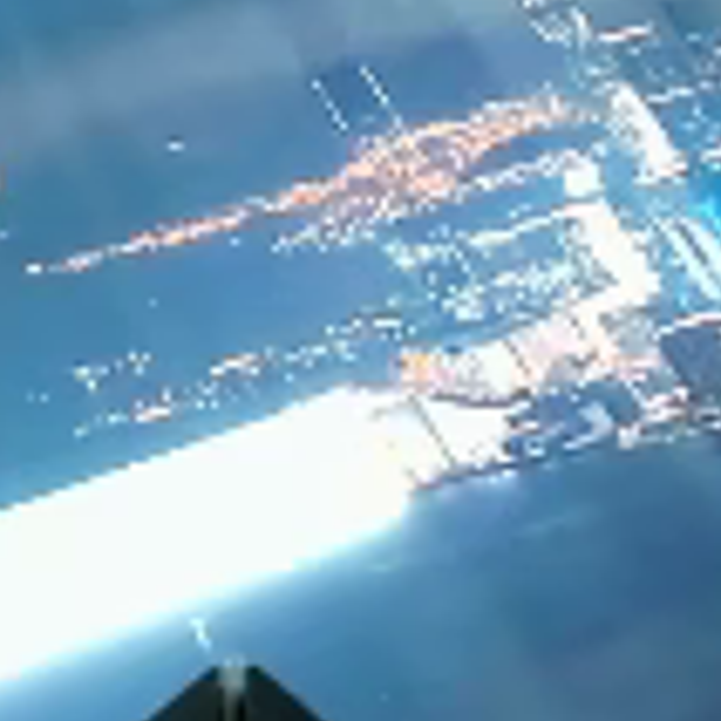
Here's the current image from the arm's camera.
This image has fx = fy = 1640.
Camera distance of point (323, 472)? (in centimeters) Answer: Looks like 53.9 centimeters.
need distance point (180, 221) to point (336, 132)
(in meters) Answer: Approximately 0.077 meters.
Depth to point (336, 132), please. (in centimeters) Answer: Roughly 62.8 centimeters.
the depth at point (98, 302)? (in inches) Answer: Roughly 22.4 inches.
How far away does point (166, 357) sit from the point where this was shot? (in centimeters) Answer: It's roughly 55.9 centimeters from the lens.
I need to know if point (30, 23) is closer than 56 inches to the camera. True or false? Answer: true
